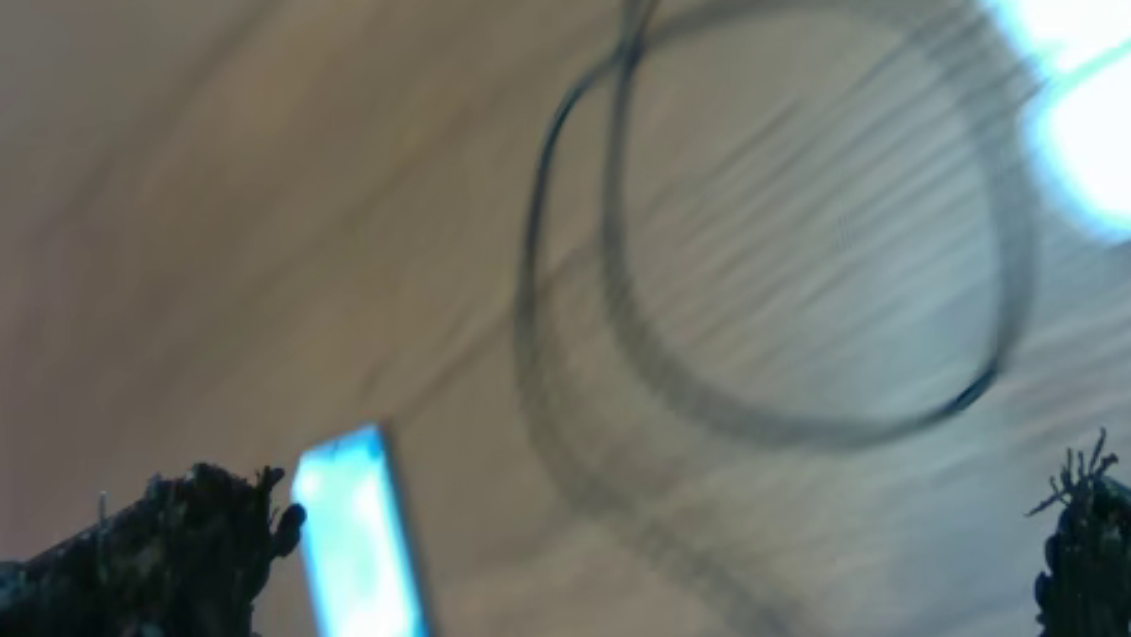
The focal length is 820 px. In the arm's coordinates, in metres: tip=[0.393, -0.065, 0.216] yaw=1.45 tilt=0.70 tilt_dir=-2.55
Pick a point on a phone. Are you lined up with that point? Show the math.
Phone: at (353, 537)
Where the gripper would land if it went straight down: (973, 358)
Error right in the image ~ -0.316 m
Error up in the image ~ -0.112 m
Image right, in the arm's axes = (cos(yaw), sin(yaw)) = (cos(1.45), sin(1.45)) = (0.121, 0.993)
Image up, in the arm's axes = (-sin(yaw), cos(yaw)) = (-0.993, 0.121)
Move = error right * image right + error up * image up = -0.316 * (0.121, 0.993) + (-0.112) * (-0.993, 0.121) = (0.073, -0.327) m
Target = tip + move = (0.393, -0.065) + (0.073, -0.327) = (0.466, -0.392) m
Distance to move = sqrt(0.073**2 + (-0.327)**2) = 0.335 m
Lined up (within 0.02 m)? 0.335 >= 0.02, so no
